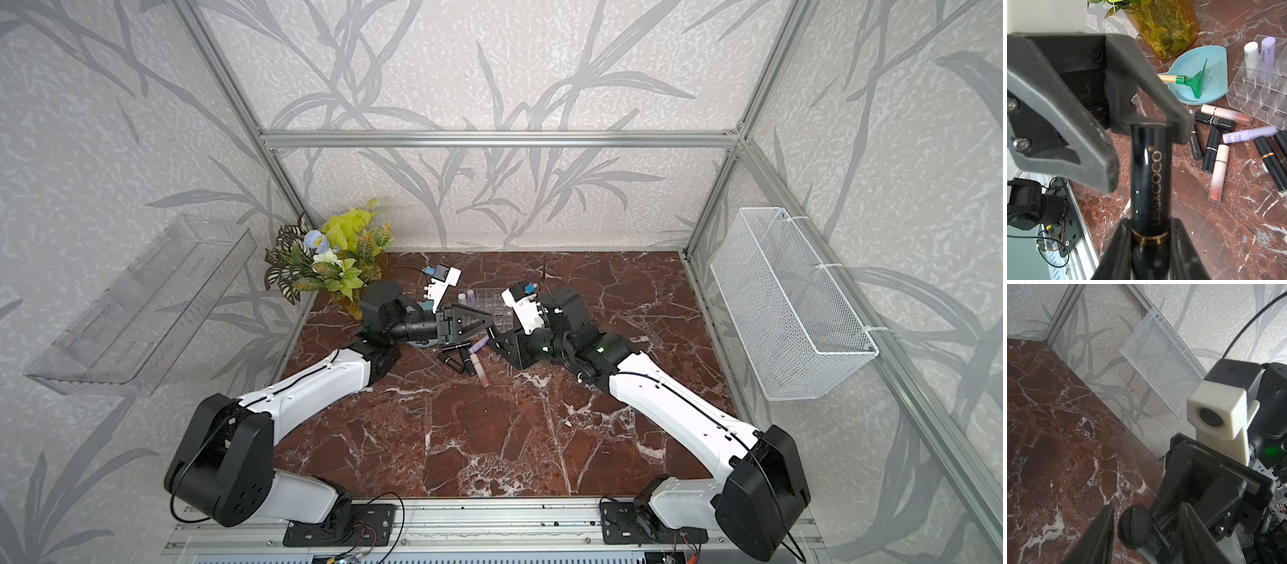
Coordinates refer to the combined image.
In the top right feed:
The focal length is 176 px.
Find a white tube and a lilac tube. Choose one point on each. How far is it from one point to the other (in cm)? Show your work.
White tube: pixel (1251, 57), depth: about 28.1 cm
Lilac tube: pixel (1267, 52), depth: about 25.6 cm
Difference across the image: about 0.9 cm
Depth difference = 28.1 - 25.6 = 2.5 cm
Total distance = sqrt(difference across the image^2 + depth difference^2) = sqrt(0.9^2 + 2.5^2) = 2.7 cm
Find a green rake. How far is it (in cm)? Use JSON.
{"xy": [1195, 81], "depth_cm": 39.6}
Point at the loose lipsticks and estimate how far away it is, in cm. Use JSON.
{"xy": [1218, 173], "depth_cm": 29.5}
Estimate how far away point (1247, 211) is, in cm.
26.6
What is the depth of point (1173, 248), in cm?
7.3
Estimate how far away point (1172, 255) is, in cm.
7.4
